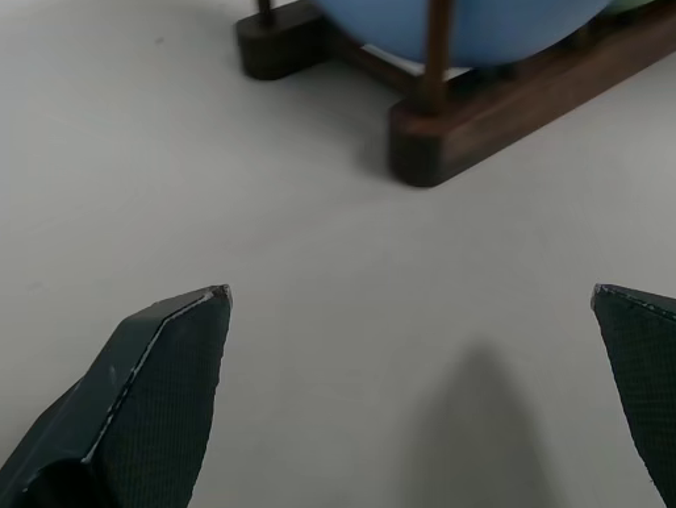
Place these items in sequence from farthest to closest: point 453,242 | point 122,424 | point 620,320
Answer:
point 453,242 > point 620,320 > point 122,424

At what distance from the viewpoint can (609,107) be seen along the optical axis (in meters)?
0.193

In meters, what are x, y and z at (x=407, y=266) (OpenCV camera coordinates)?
(0.019, 0.003, 0.139)

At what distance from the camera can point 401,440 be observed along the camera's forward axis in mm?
104

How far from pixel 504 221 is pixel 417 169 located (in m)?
0.031

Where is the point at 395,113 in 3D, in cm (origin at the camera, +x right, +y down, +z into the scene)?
(1.8, -4.3, 15.9)

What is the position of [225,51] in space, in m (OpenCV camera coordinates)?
(-0.049, -0.089, 0.231)

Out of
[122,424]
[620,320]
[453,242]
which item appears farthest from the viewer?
[453,242]

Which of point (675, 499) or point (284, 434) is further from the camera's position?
point (284, 434)

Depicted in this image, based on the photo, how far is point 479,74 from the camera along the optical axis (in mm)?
172

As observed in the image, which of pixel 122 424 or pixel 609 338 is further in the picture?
pixel 609 338

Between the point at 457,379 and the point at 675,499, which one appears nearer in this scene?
the point at 675,499

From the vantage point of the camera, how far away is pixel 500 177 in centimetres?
16.6

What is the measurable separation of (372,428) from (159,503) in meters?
0.049

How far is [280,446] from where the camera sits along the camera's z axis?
101mm

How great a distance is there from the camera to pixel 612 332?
93mm

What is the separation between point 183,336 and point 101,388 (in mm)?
17

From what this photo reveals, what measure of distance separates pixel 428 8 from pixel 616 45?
0.319 ft

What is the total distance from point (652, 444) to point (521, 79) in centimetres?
12.9

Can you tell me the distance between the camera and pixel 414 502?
9.6cm

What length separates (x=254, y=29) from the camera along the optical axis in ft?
0.671

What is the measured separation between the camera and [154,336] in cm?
7.2

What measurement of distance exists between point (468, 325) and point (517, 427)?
0.027 metres
